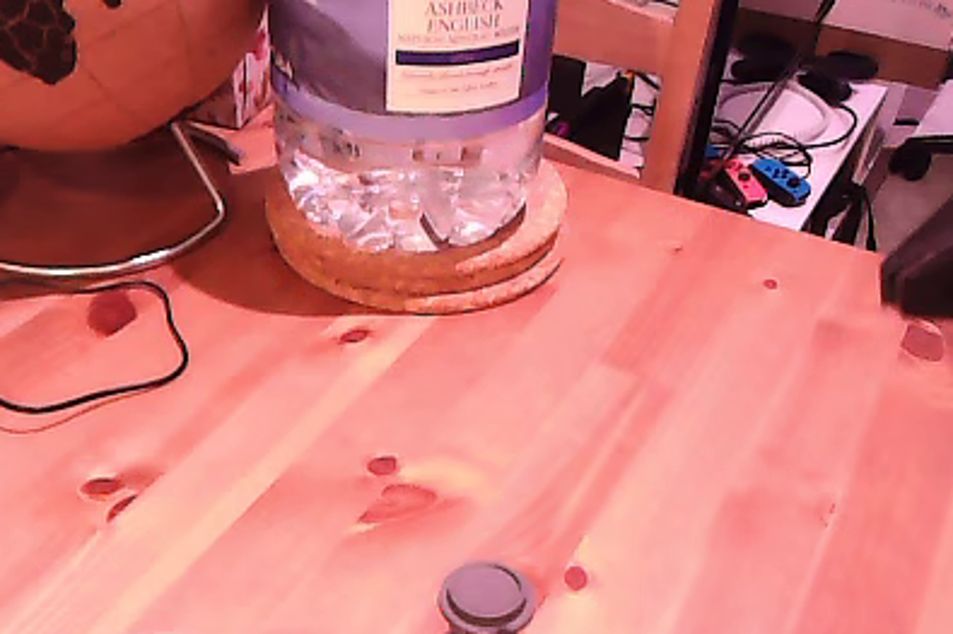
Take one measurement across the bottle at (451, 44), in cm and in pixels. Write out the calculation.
Real size ≈ 14.4 cm
Opposite edges: (273, 44), (551, 44)
Size in pixels = 551 − 273 = 278 px
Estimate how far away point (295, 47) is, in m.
0.558
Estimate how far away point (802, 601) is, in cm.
48.2
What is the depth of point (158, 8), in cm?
54.1
